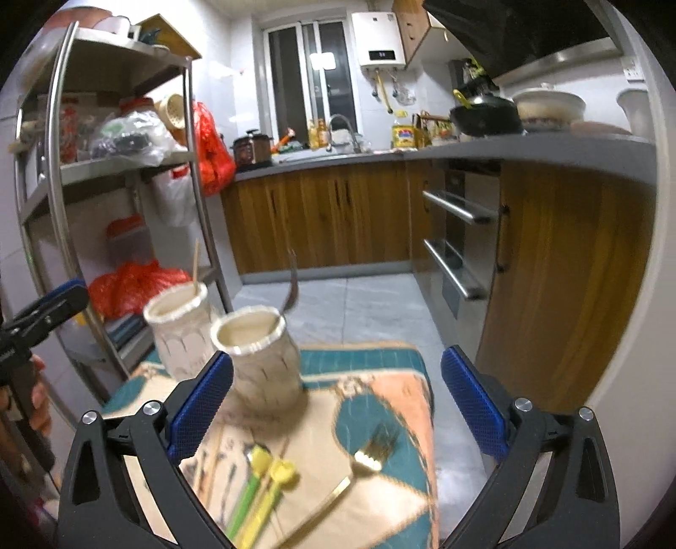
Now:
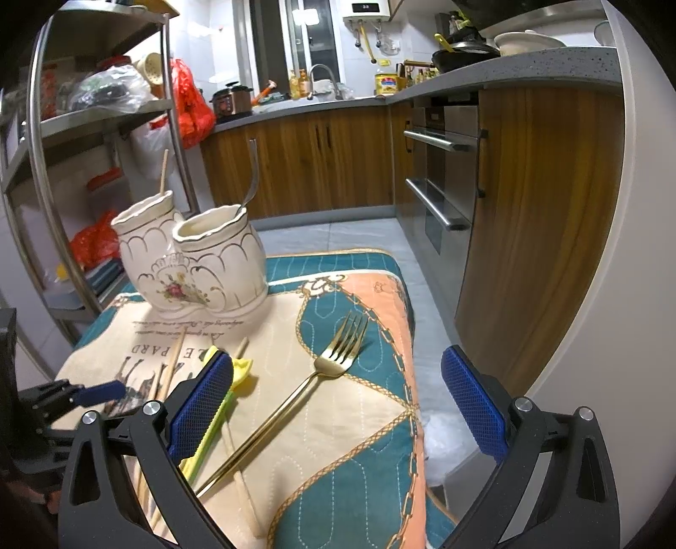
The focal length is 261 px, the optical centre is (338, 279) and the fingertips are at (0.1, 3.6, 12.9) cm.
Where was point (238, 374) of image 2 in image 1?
[283, 474]
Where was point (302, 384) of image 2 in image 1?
[341, 482]
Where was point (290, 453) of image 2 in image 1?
[332, 537]
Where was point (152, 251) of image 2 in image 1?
[191, 351]
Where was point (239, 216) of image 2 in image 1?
[279, 330]
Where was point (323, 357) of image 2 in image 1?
[360, 462]
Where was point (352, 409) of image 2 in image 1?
[384, 503]
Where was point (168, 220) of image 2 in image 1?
[205, 320]
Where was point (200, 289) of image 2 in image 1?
[241, 392]
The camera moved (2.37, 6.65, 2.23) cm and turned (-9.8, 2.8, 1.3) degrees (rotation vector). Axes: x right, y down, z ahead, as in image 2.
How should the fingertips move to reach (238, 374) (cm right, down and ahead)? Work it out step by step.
Same point in image 1: (283, 474)
Lens distortion: noticeable, but triangulation still works here
With the camera's turn undone = (283, 474) rotated by (9.8, -2.8, -1.3) degrees = (279, 415)
Parallax in x = 279 - 238 = 41 px
Pixels from centre = 279 - 338 = -59 px
Depth = (focal length * move right - pixels from centre * move ahead) / parallax = (261 * 2.37 - (-59) * 2.23) / 41 = (618.57 - (-131.57)) / 41 = 750.14 / 41 = 18.3 cm
Right of the camera ~ -7.8 cm
Down from the camera ~ 7.4 cm
From the fingertips = (right, down, depth) - fingertips = (-7.8, 7.4, 18.3) - (0.1, 3.6, 12.9) = (-7.9, 3.8, 5.4) cm
Is that point where the fingertips would close? no
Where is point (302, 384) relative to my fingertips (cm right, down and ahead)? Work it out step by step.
Same point in image 1: (341, 482)
Lens distortion: too large to triangulate
Depth by eye ~ 18.2 cm
Right of the camera ~ -2.7 cm
Down from the camera ~ 7.8 cm
From the fingertips = (right, down, depth) - fingertips = (-2.7, 7.8, 18.2) - (0.1, 3.6, 12.9) = (-2.8, 4.2, 5.3) cm
Is that point where the fingertips would close? no
